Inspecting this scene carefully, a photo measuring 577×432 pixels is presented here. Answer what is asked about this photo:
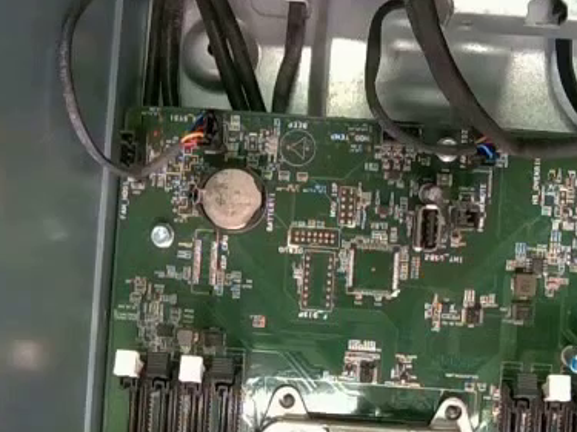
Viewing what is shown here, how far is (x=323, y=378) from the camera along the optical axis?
8.09 inches

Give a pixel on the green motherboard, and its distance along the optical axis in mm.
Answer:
(474, 299), 200 mm

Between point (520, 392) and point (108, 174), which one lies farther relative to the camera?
point (108, 174)

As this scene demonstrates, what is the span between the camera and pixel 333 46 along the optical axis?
0.724 feet

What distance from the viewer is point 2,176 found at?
153 millimetres

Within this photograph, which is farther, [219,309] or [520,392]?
[219,309]

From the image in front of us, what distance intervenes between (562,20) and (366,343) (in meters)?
0.121

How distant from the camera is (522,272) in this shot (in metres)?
0.198

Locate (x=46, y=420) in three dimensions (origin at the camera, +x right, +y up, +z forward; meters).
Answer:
(-0.069, -0.059, 0.182)

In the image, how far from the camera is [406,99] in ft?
0.710

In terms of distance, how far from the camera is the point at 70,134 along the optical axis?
185 millimetres

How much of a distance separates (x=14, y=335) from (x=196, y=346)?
62 millimetres

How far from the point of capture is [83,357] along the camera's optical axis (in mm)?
204

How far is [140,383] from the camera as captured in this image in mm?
203

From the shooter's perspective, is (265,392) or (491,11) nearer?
(491,11)

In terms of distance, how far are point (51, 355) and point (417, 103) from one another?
0.144 m

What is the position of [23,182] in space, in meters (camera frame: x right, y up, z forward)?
(-0.068, 0.009, 0.163)

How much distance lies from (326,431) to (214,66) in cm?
13.4
